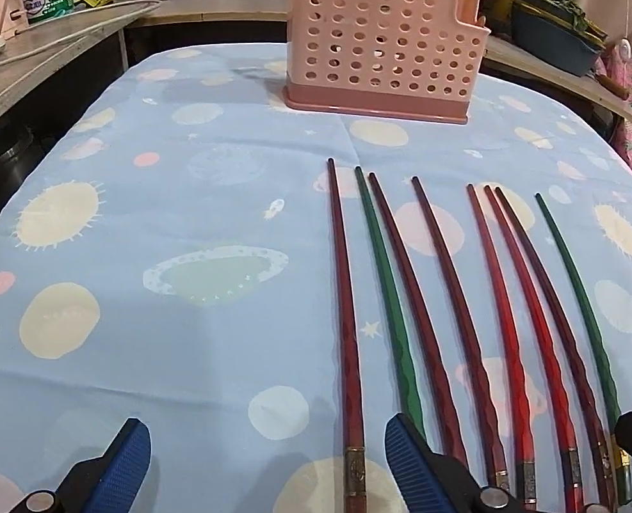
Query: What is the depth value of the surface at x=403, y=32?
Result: 11.7 in
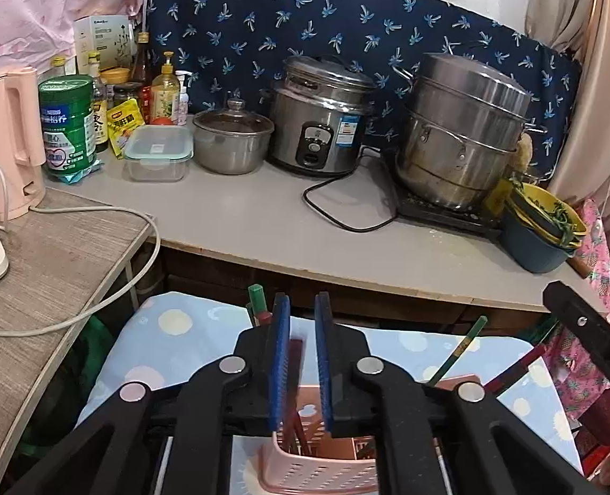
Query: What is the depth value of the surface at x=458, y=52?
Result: 30.1 in
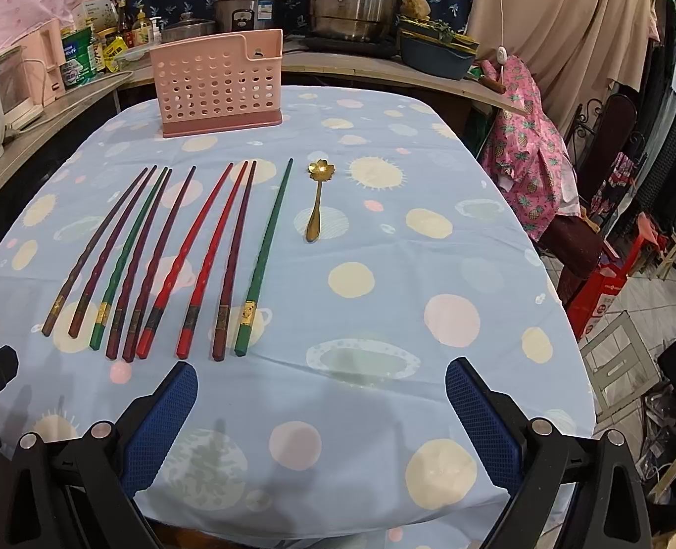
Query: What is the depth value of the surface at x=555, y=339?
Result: 8.5 in
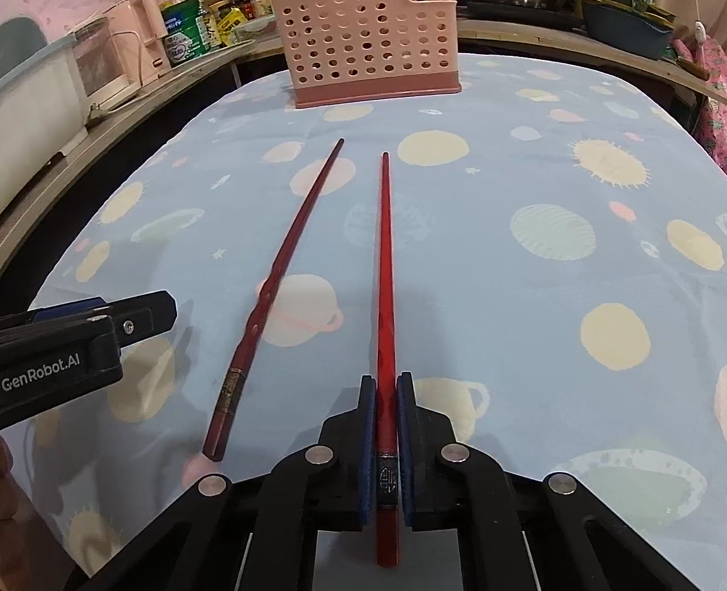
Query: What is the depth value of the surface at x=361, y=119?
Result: 11.3 in
